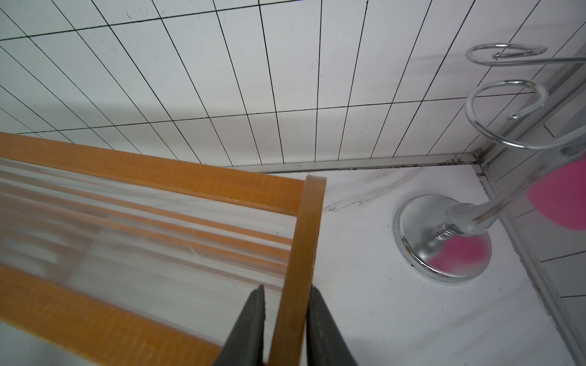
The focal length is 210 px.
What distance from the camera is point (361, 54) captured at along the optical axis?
11.98 inches

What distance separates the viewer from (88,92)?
1.216ft

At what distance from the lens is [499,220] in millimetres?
386

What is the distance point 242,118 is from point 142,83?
174 mm

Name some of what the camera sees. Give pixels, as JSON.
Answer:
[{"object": "side panel", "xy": [304, 228]}]

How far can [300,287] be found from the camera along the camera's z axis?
0.076 m

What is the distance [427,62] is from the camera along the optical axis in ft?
1.017

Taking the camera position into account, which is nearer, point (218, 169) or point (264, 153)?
point (218, 169)

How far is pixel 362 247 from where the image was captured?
15.16 inches

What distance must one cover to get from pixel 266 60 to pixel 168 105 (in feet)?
0.687

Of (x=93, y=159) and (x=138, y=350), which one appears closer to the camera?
(x=138, y=350)

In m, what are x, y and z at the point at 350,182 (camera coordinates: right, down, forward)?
(0.146, -0.002, 0.453)

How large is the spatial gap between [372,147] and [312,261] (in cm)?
44.3

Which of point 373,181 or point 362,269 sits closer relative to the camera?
point 362,269

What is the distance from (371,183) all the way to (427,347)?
0.269 meters

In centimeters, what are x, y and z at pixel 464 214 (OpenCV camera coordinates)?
(25.4, 4.2, 28.9)

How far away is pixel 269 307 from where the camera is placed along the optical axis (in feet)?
0.303

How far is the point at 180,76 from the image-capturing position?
341 mm
